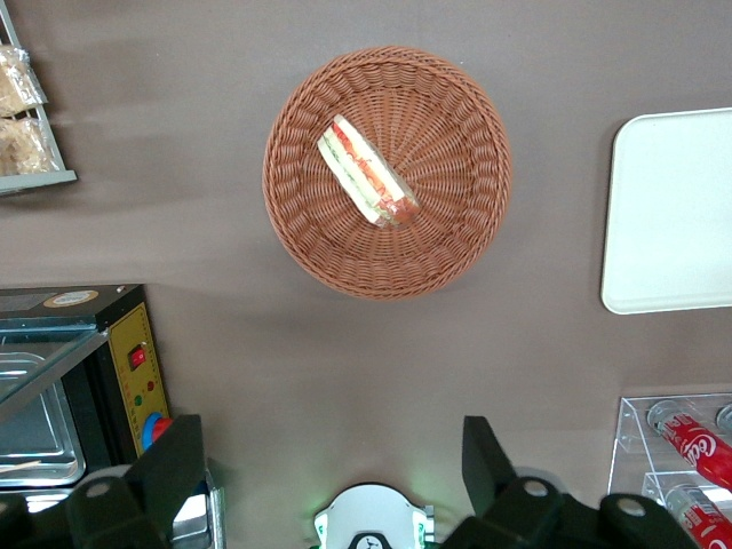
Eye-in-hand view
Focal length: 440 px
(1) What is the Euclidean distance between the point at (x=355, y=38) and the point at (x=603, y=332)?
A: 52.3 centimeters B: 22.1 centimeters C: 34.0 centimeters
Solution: A
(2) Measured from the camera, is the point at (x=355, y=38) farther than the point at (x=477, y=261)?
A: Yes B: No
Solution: B
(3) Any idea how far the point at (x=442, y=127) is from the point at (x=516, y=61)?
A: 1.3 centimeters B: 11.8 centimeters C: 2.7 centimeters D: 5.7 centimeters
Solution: B
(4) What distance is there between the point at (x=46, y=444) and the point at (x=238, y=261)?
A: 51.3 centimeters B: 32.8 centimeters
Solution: B
